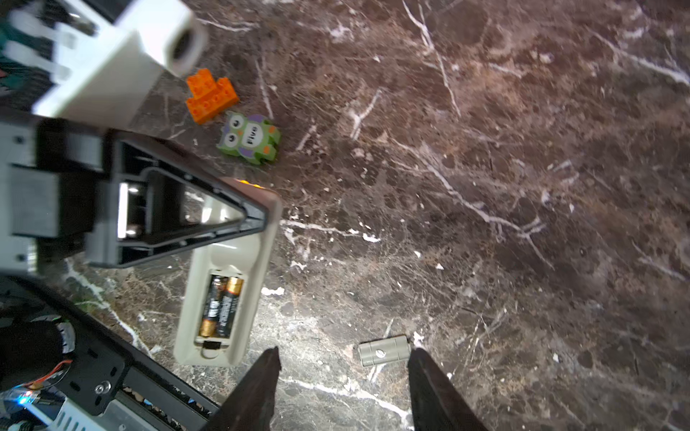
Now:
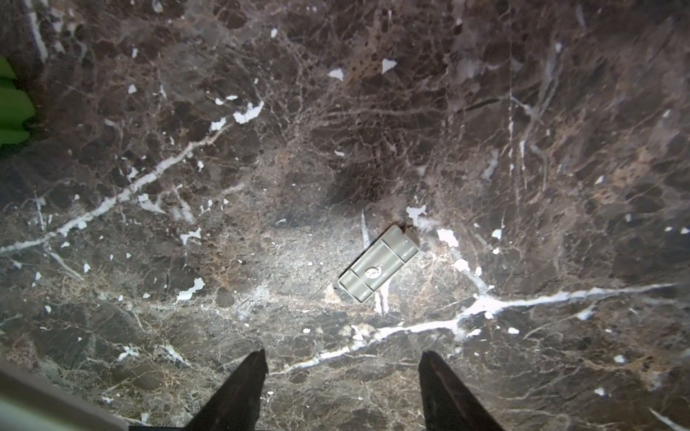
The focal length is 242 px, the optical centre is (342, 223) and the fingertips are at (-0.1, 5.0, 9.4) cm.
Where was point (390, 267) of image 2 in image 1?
[391, 356]
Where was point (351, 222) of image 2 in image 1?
[384, 319]
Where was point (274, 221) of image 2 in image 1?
[347, 290]
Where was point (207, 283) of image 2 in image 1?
[284, 294]
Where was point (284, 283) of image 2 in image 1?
[328, 325]
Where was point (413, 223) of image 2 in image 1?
[413, 341]
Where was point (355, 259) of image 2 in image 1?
[375, 340]
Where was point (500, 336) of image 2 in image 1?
out of view
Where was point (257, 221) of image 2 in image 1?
[339, 284]
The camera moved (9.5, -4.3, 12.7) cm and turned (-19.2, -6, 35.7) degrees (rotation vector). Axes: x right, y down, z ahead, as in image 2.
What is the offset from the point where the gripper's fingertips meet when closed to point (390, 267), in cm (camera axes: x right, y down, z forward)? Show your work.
In image 1: (391, 356)
Lens distortion: small, but non-square pixels can throw off triangulation
Depth: about 16.0 cm
Right of the camera: about 3.2 cm
Down from the camera: about 2.7 cm
From the fingertips = (right, down, depth) - fingertips = (3.2, 2.7, 16.0) - (-0.1, 5.0, 9.4) = (3.3, -2.3, 6.6) cm
Between the fingers? no
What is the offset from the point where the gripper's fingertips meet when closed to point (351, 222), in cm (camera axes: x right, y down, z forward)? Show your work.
In image 1: (384, 319)
Lens distortion: small
Corrected for the turn = (384, 319) rotated by (19.2, 6, -35.7) degrees = (430, 191)
Parallax in x = 430 - 351 = 79 px
Pixels from centre = 430 - 342 = 88 px
Depth = (focal length * move right - pixels from centre * move ahead) / parallax = (242 * 9.5 - 88 * 12.7) / 79 = (2299 - 1117.6) / 79 = 1181.4 / 79 = 15.0 cm
Right of the camera = (x - centre x) * depth / focal length = (351 - 342) * 15.0 / 242 = 0.6 cm
Down from the camera = (y - centre y) * depth / focal length = (222 - 223) * 15.0 / 242 = -0.1 cm
From the fingertips = (right, down, depth) - fingertips = (0.6, -0.1, 15.0) - (-0.1, 5.0, 9.4) = (0.7, -5.1, 5.6) cm
Between the fingers? no
